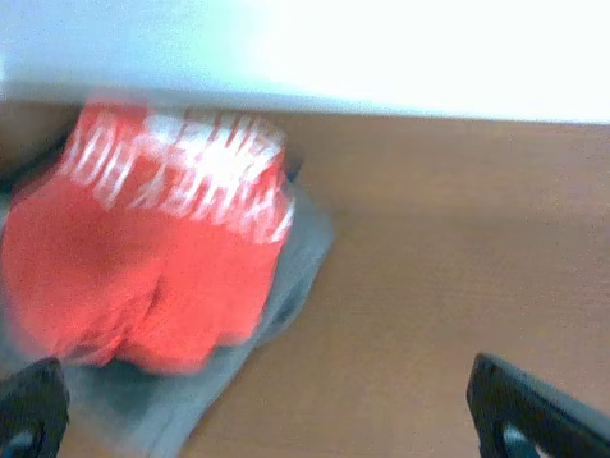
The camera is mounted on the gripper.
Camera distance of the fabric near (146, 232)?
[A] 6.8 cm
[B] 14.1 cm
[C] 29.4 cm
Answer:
[C]
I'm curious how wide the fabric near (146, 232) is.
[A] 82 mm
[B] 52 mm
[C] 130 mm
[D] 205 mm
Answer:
[D]
